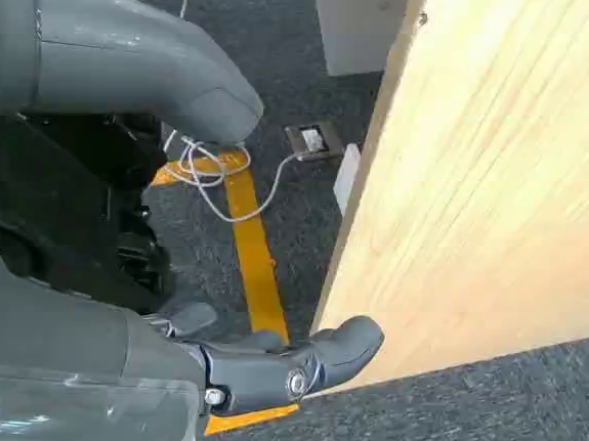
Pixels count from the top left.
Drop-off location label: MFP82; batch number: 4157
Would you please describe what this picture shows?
A grey robotic hand is held beside a light wooden tabletop, above a dark grey carpet with yellow tape and a white cable on it.
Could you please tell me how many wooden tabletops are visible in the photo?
There is one wooden tabletop visible.
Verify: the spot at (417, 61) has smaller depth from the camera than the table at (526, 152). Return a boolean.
True
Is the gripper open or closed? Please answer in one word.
Open
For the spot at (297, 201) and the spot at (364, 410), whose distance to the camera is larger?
The spot at (297, 201).
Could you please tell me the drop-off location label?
The drop-off location label is MFP82.
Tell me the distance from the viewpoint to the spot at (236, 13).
Approximately 48.1 inches.
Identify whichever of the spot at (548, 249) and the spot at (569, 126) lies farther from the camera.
The spot at (548, 249).
